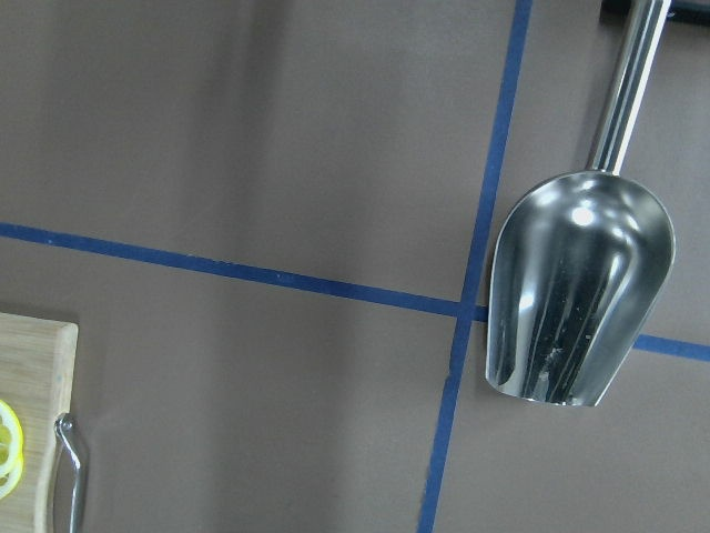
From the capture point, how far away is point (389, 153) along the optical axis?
338mm

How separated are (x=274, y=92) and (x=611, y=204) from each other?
8.67 inches

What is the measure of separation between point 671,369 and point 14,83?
0.482m

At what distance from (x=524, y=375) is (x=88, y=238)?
0.305m

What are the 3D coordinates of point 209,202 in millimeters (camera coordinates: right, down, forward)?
(-100, -42, 348)

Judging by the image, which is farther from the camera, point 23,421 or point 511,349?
point 23,421

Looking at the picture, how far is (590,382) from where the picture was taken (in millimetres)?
310

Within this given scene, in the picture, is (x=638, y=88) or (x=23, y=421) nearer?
(x=638, y=88)

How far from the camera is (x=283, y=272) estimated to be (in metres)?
0.346

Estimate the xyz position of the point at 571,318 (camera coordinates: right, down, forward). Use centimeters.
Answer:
(12.8, 3.2, 30.4)

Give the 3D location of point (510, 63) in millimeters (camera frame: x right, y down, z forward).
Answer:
(99, -129, 330)

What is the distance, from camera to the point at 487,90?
332mm

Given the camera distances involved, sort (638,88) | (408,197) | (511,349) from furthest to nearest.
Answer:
(408,197), (511,349), (638,88)

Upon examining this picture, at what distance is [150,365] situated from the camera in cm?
35.5

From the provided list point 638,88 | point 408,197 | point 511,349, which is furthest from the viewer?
point 408,197

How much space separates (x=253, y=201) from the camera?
0.346 meters

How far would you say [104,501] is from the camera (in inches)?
14.20

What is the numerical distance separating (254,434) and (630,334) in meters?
0.248

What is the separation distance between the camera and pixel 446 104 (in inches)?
13.15

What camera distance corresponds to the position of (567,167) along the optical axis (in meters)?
0.330

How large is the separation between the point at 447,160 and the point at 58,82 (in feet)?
0.893

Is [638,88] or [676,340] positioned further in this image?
[676,340]

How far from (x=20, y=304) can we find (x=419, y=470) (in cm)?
30.0
